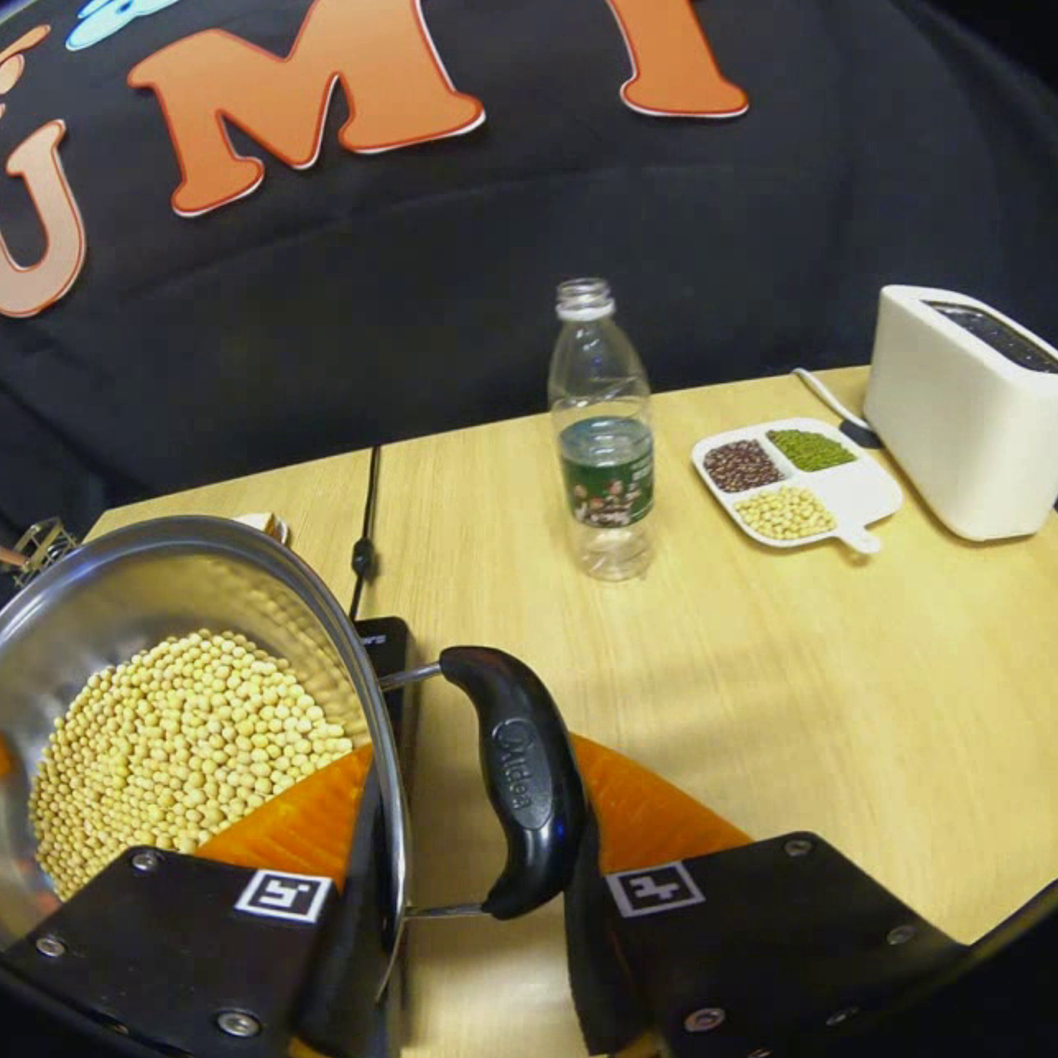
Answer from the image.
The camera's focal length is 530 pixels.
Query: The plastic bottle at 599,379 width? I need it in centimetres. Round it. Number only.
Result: 5
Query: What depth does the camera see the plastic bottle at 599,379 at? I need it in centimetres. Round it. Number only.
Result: 26
